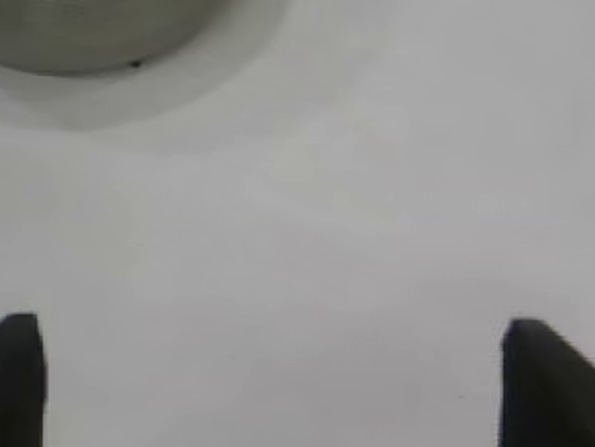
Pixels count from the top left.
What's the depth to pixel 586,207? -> Roughly 42.0 centimeters
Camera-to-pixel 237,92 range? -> Roughly 46.4 centimeters
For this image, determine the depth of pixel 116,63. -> Roughly 46.0 centimeters
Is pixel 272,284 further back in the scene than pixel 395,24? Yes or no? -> No
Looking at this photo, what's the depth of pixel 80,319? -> Roughly 39.3 centimeters
